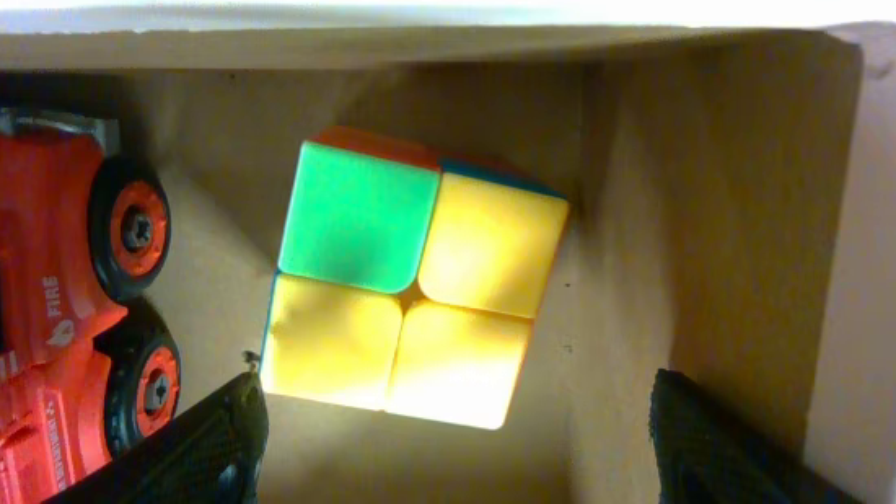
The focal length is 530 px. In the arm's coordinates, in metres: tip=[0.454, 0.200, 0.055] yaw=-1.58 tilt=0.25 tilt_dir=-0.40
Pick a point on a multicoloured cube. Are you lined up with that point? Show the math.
Multicoloured cube: pixel (422, 234)
Where the gripper would land: (439, 377)
Error right in the image ≈ -0.002 m
Error up in the image ≈ 0.030 m
Image right, in the arm's axes = (cos(yaw), sin(yaw)) = (cos(-1.58), sin(-1.58)) = (-0.009, -1.000)
Image up, in the arm's axes = (-sin(yaw), cos(yaw)) = (1.000, -0.009)
Move = error right * image right + error up * image up = -0.002 * (-0.009, -1.000) + 0.030 * (1.000, -0.009) = (0.030, 0.002) m
Goal = tip + move = (0.454, 0.200) + (0.030, 0.002) = (0.484, 0.202) m
Length of the move = sqrt(0.030^2 + 0.002^2) = 0.030 m
Lined up (within 0.02 m)? 0.030 >= 0.02, so no
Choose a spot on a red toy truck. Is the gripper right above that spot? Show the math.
Red toy truck: pixel (52, 366)
Where the gripper would land: (439, 377)
Error right in the image ≈ -0.075 m
Error up in the image ≈ 0.002 m
Image right, in the arm's axes = (cos(yaw), sin(yaw)) = (cos(-1.58), sin(-1.58)) = (-0.009, -1.000)
Image up, in the arm's axes = (-sin(yaw), cos(yaw)) = (1.000, -0.009)
Move = error right * image right + error up * image up = -0.075 * (-0.009, -1.000) + 0.002 * (1.000, -0.009) = (0.003, 0.075) m
Goal = tip + move = (0.454, 0.200) + (0.003, 0.075) = (0.457, 0.275) m
Length of the move = sqrt(0.003^2 + 0.075^2) = 0.075 m
Lined up (within 0.02 m)? 0.075 >= 0.02, so no
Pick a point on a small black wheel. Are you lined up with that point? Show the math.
Small black wheel: pixel (129, 211)
Where the gripper would land: (439, 377)
Error right in the image ≈ -0.068 m
Error up in the image ≈ 0.028 m
Image right, in the arm's axes = (cos(yaw), sin(yaw)) = (cos(-1.58), sin(-1.58)) = (-0.009, -1.000)
Image up, in the arm's axes = (-sin(yaw), cos(yaw)) = (1.000, -0.009)
Move = error right * image right + error up * image up = -0.068 * (-0.009, -1.000) + 0.028 * (1.000, -0.009) = (0.029, 0.068) m
Goal = tip + move = (0.454, 0.200) + (0.029, 0.068) = (0.483, 0.268) m
Length of the move = sqrt(0.029^2 + 0.068^2) = 0.074 m
Lined up (within 0.02 m)? 0.074 >= 0.02, so no
